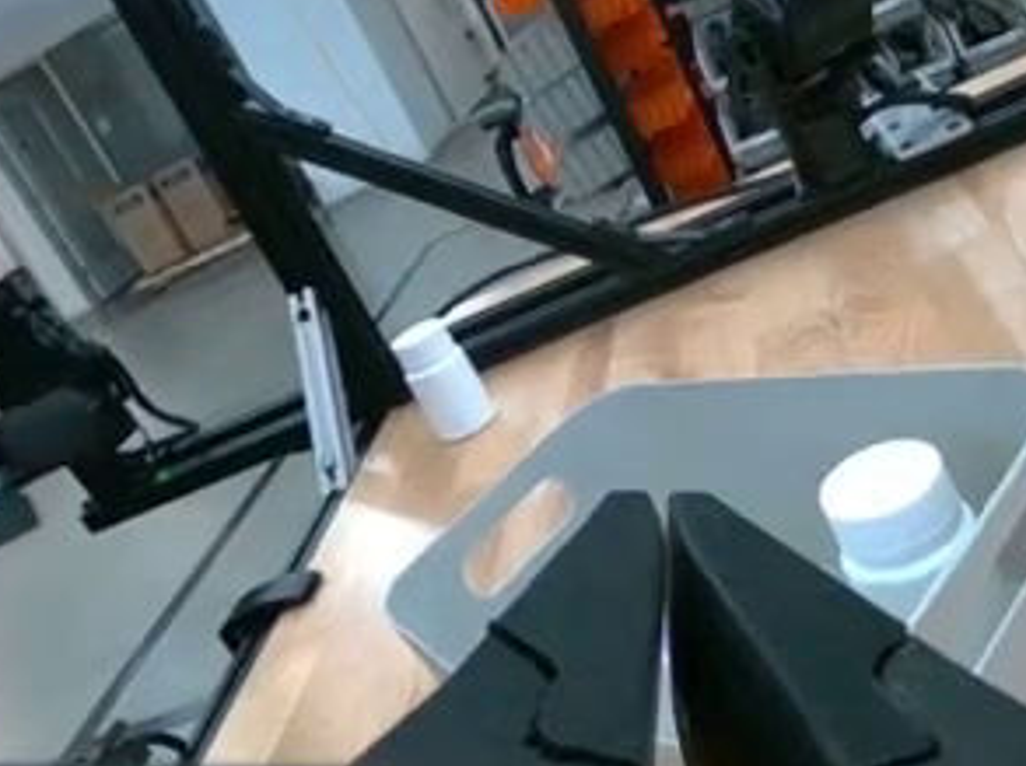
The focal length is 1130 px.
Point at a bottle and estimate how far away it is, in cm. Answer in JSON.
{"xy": [891, 498], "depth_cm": 31.1}
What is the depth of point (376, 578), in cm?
61.4
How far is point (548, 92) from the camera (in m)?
3.469
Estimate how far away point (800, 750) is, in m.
0.065
